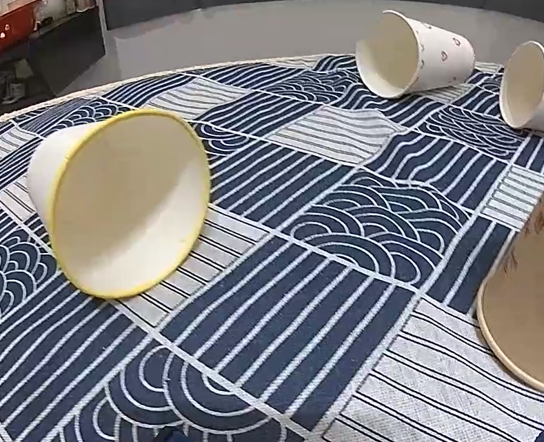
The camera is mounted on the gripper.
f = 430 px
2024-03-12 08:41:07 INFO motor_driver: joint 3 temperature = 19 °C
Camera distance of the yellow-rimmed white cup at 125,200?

17.5 centimeters.

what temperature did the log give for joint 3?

the log gave 19 °c for joint 3.

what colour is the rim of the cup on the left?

the rim is yellow.

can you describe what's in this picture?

several cups, some tipped on their sides, are on a table covered with a blue and white patchwork-style cloth.

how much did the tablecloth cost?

can't tell from the photo

